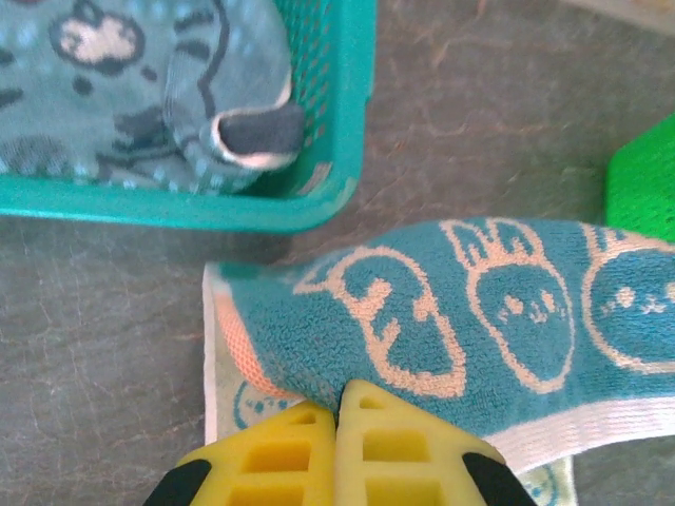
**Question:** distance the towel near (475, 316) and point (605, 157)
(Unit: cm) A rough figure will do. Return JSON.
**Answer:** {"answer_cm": 30}

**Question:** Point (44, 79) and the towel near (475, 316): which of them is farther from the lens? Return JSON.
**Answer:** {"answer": "point (44, 79)"}

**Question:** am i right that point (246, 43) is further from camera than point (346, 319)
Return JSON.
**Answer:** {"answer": true}

